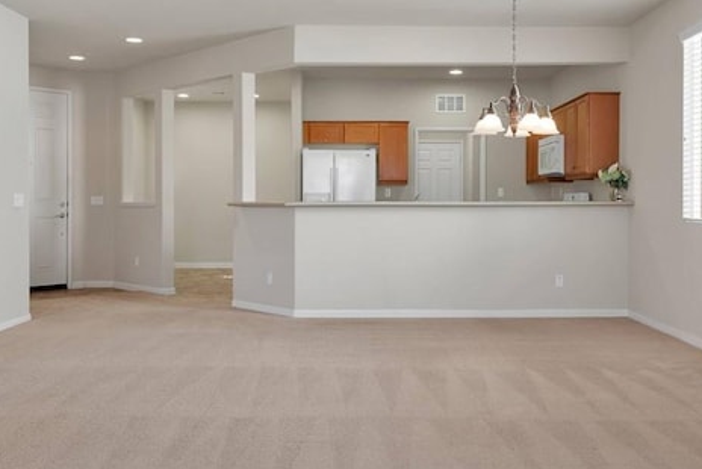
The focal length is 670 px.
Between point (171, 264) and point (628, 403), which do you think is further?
point (171, 264)

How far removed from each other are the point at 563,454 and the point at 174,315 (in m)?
4.33

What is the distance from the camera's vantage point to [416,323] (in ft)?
19.4

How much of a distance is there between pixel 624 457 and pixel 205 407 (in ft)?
6.50

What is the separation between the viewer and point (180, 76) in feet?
24.4

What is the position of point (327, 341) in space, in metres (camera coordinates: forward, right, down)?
(5.10, -0.18, 0.81)

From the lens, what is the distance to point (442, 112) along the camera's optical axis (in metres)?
8.79

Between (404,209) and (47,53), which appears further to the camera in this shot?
(47,53)

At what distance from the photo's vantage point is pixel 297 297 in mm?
6195

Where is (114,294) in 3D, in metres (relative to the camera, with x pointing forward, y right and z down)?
(7.81, -2.75, 0.69)

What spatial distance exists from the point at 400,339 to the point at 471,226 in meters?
1.54

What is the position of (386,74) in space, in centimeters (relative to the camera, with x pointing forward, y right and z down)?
(819, 44, -198)

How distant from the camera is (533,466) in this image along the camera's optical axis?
2683 mm

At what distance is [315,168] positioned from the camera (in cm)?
829

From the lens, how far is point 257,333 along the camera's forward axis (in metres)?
5.43

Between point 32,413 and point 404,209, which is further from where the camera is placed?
point 404,209

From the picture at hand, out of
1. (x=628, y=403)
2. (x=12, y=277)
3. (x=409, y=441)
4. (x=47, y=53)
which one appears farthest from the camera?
(x=47, y=53)

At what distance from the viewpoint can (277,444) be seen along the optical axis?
2.93 metres

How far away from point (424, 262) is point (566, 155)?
6.99ft

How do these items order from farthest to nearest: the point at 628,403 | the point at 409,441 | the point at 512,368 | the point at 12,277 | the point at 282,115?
the point at 282,115, the point at 12,277, the point at 512,368, the point at 628,403, the point at 409,441

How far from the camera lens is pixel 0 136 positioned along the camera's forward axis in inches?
218

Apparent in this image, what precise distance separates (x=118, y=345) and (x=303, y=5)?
10.1 feet

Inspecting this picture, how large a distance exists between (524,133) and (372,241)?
6.90 ft
